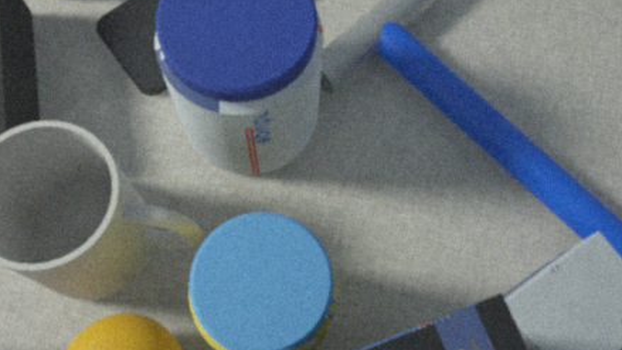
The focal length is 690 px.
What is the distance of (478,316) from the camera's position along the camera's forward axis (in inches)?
10.23

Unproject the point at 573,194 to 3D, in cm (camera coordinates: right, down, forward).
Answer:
(16.0, 1.2, 42.6)

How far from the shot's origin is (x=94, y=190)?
0.441 meters

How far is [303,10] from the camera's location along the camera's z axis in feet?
1.153

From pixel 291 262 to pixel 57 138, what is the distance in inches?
6.02

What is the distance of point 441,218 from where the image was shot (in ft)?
1.461

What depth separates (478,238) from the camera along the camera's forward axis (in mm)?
442

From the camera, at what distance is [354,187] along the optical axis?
450 millimetres

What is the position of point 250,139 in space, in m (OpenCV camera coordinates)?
(-0.034, -0.020, 0.388)

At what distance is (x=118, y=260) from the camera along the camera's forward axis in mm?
381

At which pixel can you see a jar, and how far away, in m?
(241, 60), 0.342 m

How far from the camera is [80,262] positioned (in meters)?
0.344
